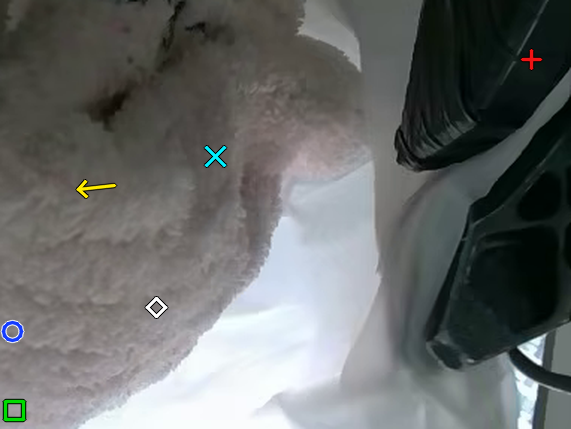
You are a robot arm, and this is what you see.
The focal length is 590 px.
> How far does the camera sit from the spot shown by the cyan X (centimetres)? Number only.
8.3
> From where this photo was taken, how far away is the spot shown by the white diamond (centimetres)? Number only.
8.1
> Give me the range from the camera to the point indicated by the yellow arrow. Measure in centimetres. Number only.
6.9
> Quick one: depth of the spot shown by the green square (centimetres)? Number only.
8.4
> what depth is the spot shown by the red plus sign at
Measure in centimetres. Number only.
6.5
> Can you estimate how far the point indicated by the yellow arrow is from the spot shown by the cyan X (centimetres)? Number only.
2.1
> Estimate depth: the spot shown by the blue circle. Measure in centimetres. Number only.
7.5
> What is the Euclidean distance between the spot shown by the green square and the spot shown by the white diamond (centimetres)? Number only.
2.6
